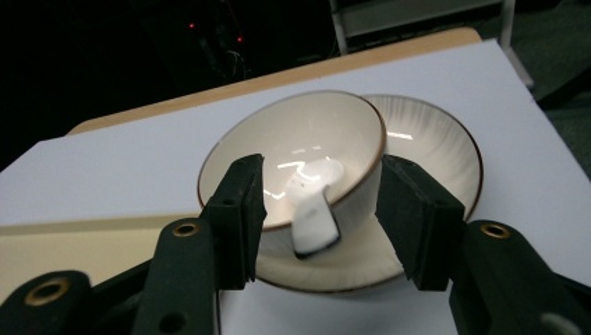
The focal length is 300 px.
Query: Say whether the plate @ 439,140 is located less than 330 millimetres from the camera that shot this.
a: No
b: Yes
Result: b
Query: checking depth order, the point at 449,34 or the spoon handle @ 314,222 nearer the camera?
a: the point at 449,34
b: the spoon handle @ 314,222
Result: b
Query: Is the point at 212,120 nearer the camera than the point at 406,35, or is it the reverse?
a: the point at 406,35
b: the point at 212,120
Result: b
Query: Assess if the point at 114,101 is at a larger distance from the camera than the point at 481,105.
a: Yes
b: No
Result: a
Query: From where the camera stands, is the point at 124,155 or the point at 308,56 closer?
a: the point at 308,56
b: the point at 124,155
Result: b
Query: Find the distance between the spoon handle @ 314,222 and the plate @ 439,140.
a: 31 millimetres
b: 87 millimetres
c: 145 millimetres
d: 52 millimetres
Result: c
